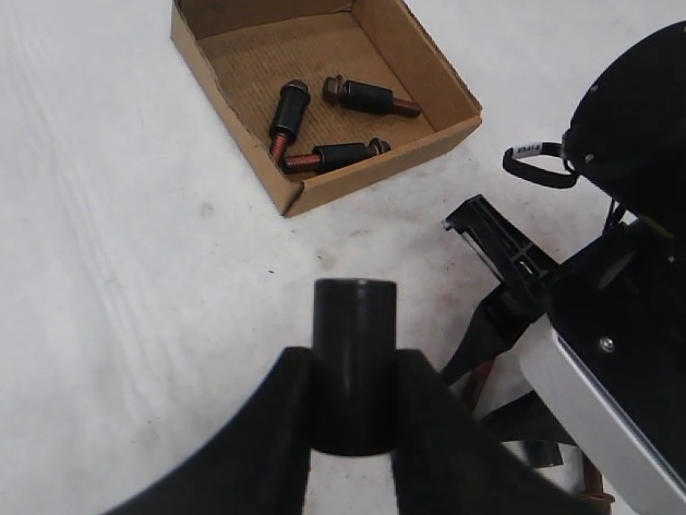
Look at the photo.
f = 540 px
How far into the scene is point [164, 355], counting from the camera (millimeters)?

From the lens, point [164, 355] is about 269mm away.

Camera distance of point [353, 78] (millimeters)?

The camera sees point [353, 78] at a depth of 393mm.

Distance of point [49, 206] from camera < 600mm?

yes

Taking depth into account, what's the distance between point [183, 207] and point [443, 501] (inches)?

Measured point to point, point [183, 207] and point [443, 501] are 10.4in apart.

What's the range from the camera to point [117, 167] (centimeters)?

Point [117, 167] sits 30.2cm from the camera.

